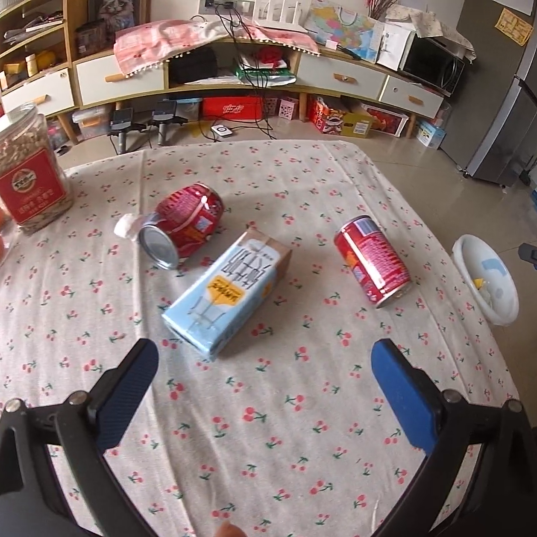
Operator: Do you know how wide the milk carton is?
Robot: ~5.0 cm.
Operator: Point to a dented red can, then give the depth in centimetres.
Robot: (183, 231), 23.6 cm
